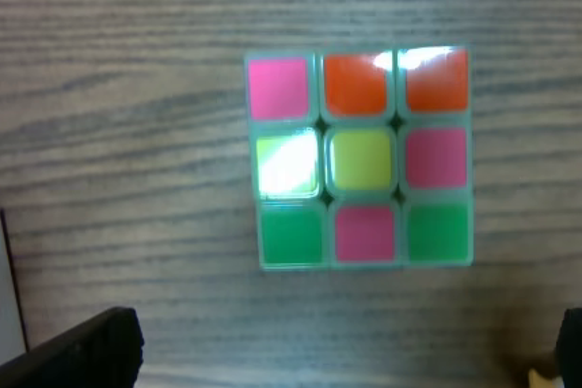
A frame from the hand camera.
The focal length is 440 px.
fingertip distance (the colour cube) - 1.9 inches
